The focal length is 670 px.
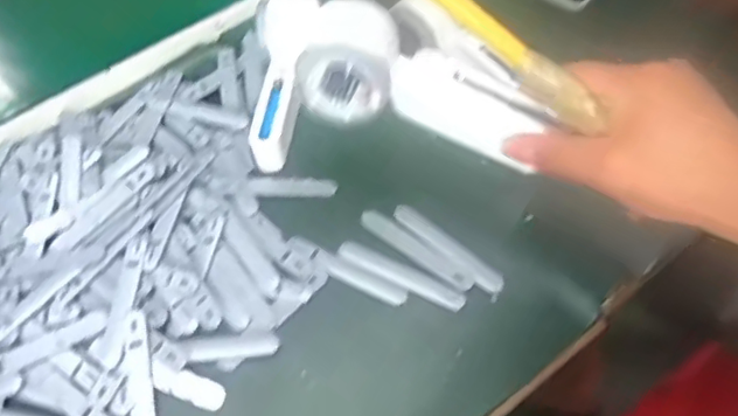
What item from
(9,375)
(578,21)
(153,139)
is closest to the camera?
(9,375)

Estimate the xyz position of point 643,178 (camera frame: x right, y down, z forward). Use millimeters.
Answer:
(141, -16, 358)

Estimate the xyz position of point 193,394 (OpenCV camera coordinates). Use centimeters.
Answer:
(-11.3, 11.9, 42.9)

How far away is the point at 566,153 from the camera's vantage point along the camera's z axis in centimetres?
38.3

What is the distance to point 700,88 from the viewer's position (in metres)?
0.35

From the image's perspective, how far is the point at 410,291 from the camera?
0.47m

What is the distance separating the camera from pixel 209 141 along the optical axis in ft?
1.75

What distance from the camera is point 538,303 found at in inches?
18.60

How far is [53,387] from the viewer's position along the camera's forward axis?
0.42 metres

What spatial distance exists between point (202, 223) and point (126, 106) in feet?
0.48

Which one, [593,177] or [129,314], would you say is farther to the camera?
[129,314]

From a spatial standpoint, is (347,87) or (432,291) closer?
(347,87)

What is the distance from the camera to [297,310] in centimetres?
46.2

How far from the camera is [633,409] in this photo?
3.573ft

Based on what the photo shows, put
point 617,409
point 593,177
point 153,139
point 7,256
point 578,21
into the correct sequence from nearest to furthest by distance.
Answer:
point 593,177
point 7,256
point 153,139
point 578,21
point 617,409

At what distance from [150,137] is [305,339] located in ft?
0.71

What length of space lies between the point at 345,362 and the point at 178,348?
11.1 cm

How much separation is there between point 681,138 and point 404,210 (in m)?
0.21

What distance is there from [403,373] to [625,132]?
0.20 meters

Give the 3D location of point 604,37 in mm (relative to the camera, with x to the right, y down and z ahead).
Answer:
(244, -178, 709)

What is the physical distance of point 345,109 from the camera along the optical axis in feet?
1.32

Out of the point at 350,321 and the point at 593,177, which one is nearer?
the point at 593,177
